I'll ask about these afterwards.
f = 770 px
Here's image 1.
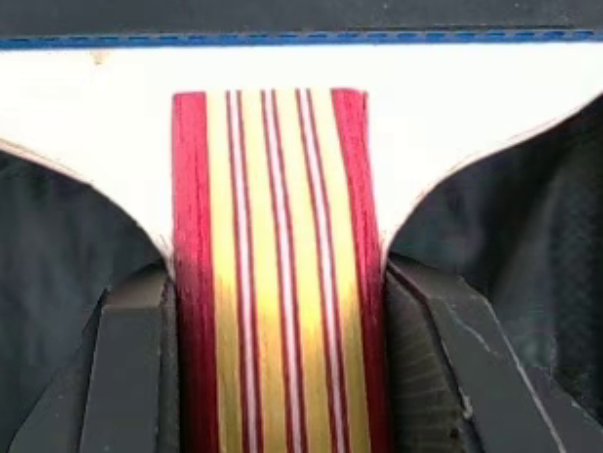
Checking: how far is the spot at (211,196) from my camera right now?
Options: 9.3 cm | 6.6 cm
9.3 cm
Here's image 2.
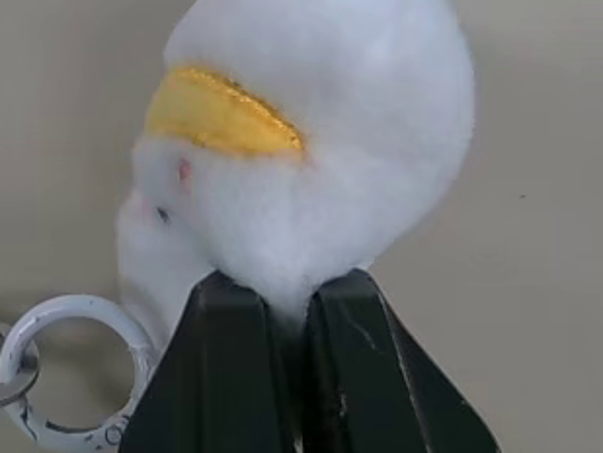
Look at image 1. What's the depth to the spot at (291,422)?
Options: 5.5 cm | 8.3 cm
8.3 cm
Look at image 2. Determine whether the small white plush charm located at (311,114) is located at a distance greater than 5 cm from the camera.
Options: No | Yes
Yes
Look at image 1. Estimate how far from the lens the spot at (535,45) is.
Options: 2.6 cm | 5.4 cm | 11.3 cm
11.3 cm
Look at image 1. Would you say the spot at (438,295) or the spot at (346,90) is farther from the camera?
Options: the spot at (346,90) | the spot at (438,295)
the spot at (346,90)
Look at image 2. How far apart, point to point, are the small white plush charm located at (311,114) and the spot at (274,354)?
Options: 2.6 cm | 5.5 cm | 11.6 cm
2.6 cm
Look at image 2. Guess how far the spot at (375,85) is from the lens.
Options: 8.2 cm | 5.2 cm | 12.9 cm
8.2 cm
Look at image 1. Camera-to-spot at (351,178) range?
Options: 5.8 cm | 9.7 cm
9.7 cm
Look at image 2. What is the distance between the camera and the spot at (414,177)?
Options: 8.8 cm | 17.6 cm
8.8 cm
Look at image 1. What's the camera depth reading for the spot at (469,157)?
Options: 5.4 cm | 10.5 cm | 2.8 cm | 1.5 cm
10.5 cm
